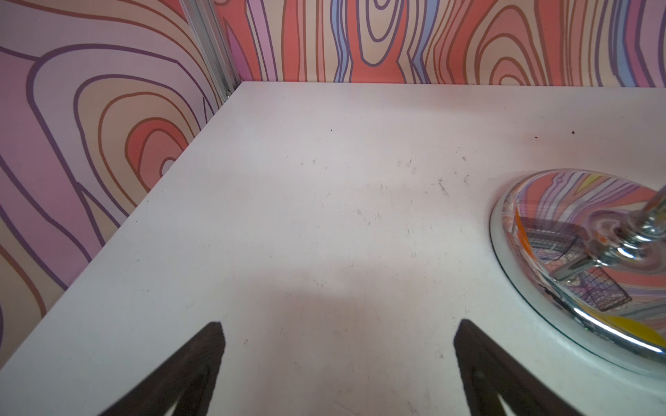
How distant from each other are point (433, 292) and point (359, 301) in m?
0.054

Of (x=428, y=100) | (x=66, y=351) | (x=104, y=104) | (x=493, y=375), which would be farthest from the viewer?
(x=428, y=100)

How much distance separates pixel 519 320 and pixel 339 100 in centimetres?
31.6

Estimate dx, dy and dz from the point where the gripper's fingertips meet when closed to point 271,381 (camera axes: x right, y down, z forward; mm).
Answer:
(-39, 52, 50)

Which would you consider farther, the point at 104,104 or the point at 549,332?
the point at 104,104

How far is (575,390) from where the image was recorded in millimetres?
132

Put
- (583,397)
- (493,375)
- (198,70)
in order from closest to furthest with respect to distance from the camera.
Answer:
(493,375) < (583,397) < (198,70)

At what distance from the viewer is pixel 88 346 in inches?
6.46

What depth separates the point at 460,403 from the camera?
13.2cm

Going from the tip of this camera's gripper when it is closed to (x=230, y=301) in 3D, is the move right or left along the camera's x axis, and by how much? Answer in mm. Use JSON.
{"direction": "left", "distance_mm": 78}

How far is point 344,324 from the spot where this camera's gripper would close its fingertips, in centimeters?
7.2

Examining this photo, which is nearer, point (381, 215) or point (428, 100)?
point (381, 215)

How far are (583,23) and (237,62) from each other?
52.8cm

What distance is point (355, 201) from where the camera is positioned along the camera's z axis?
227mm

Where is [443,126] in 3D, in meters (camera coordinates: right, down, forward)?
(0.136, -0.092, 0.292)

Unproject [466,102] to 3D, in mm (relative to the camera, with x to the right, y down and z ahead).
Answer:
(183, -133, 323)

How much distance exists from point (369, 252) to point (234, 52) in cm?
42.4

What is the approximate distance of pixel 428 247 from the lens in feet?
0.629

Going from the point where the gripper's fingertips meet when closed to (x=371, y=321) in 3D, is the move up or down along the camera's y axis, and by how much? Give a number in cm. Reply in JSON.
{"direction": "down", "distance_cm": 2.5}

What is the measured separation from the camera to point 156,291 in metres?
0.185

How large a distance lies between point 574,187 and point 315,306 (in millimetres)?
232

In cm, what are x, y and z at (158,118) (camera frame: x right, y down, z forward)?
(-24.9, -11.3, 32.6)

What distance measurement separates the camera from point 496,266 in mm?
178

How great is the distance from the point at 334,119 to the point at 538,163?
0.236 metres

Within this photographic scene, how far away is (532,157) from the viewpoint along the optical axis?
0.247 metres

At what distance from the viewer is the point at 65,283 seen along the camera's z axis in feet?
0.793

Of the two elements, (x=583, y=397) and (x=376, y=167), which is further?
(x=376, y=167)
